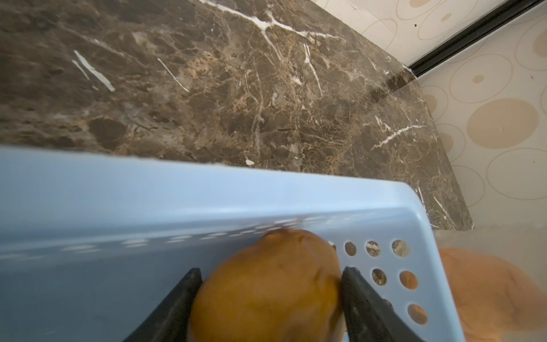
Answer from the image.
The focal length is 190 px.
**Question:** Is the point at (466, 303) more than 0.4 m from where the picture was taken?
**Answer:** no

